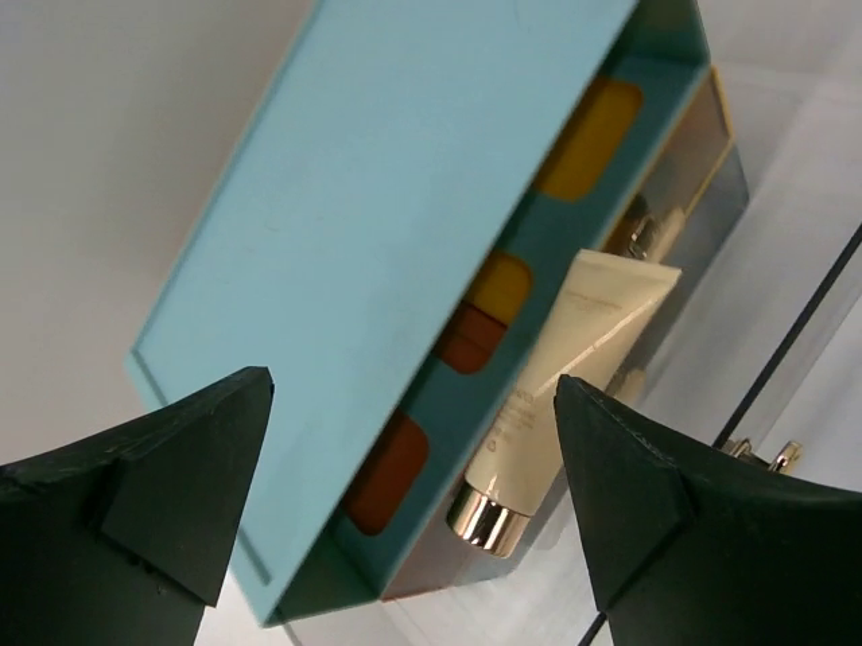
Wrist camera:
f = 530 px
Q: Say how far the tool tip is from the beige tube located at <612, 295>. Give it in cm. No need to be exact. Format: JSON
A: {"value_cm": 12}
